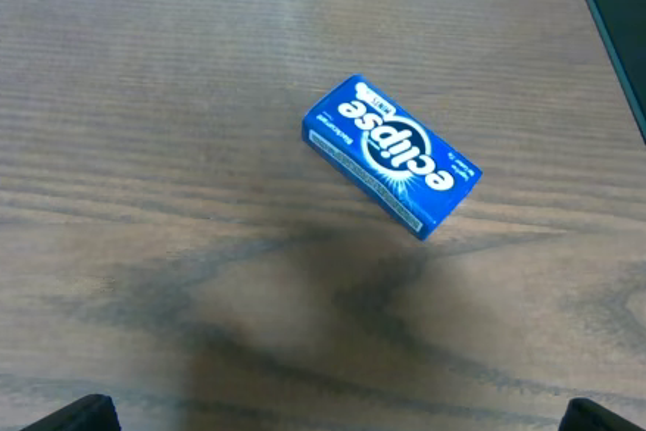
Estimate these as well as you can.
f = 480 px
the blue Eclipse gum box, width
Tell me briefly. Best guess: 39 mm.
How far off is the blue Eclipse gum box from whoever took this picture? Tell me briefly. I'd say 209 mm.
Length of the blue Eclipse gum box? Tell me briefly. close to 76 mm
